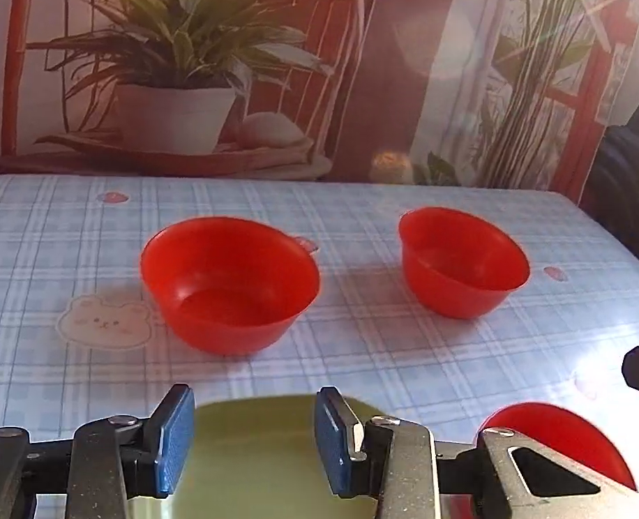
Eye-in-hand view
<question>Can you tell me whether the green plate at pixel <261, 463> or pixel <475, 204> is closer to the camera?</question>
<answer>green plate at pixel <261, 463></answer>
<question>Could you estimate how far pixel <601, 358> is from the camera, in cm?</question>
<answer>41.2</answer>
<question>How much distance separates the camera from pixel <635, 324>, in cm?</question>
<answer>46.9</answer>
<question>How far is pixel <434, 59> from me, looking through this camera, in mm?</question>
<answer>641</answer>
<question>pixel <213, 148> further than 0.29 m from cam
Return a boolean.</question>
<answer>true</answer>
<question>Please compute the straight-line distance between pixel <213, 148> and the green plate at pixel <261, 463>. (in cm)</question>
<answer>44.3</answer>
